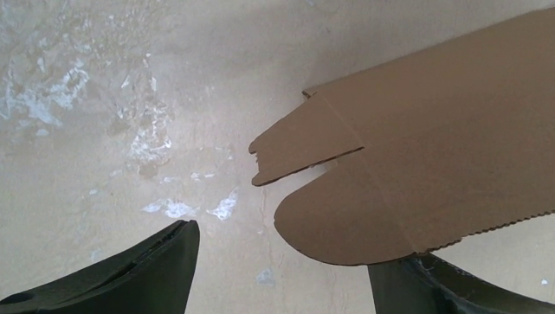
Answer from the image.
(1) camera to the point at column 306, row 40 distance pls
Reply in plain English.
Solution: The point at column 306, row 40 sits 10.2 in from the camera.
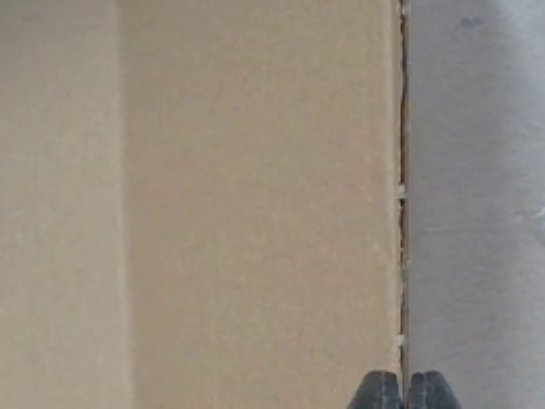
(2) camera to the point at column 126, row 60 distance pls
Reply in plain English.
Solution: The point at column 126, row 60 sits 10.0 in from the camera.
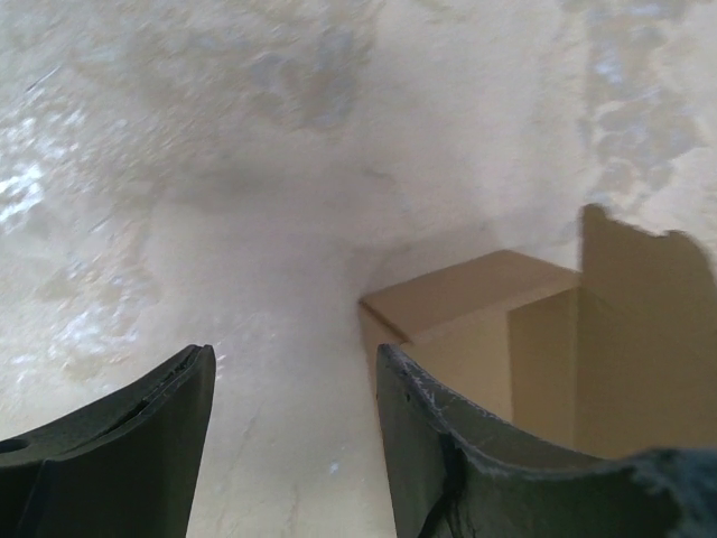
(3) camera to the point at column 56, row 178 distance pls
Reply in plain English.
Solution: The point at column 56, row 178 sits 7.0 in from the camera.
